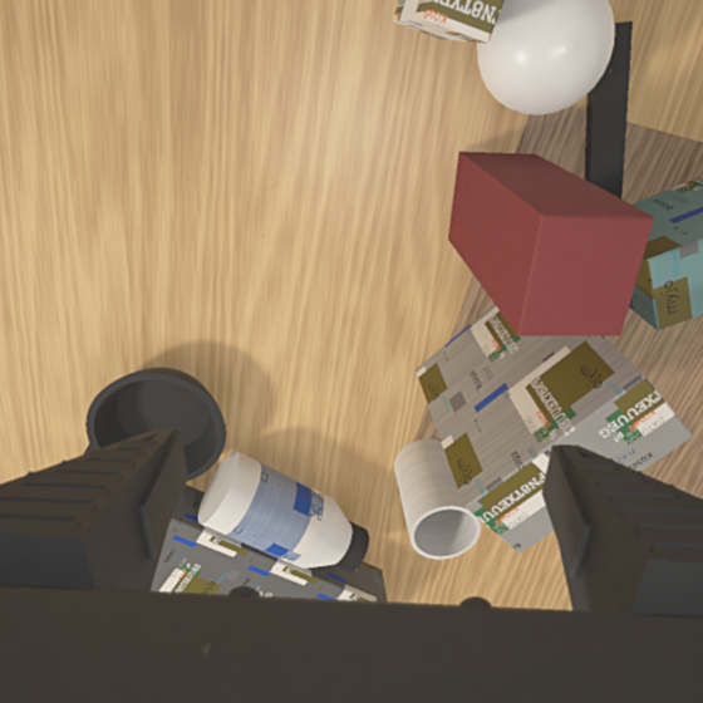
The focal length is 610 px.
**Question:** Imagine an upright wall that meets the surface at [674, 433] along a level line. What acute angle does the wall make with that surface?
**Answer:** roughly 90°

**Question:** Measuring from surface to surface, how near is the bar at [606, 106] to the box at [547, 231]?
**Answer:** roughly 2.5cm

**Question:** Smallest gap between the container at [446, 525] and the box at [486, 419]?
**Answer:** roughly 2.5cm

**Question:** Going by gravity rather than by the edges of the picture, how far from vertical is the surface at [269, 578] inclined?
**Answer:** roughly 90°

